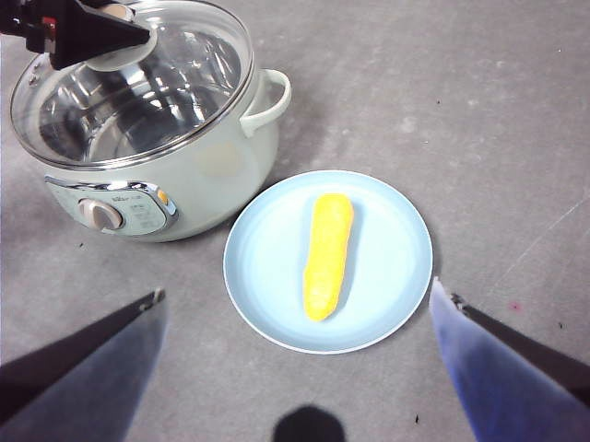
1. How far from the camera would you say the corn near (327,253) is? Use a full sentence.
In this image, the depth of the corn near (327,253) is roughly 38.3 cm.
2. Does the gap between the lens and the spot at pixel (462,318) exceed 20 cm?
no
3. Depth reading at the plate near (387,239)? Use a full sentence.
From the look of it, the plate near (387,239) is 41.6 cm from the camera.
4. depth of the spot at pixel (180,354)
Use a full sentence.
Measured from the camera, the spot at pixel (180,354) is 38.2 cm away.
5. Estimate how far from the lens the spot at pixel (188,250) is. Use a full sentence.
The camera is separated from the spot at pixel (188,250) by 44.4 cm.
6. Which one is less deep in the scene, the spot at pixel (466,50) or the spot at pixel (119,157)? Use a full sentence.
Of the spot at pixel (119,157) and the spot at pixel (466,50), the one nearer the lens is the spot at pixel (119,157).
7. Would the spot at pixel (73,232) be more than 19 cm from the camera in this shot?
yes
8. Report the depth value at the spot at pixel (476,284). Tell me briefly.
The depth of the spot at pixel (476,284) is 38.4 cm.
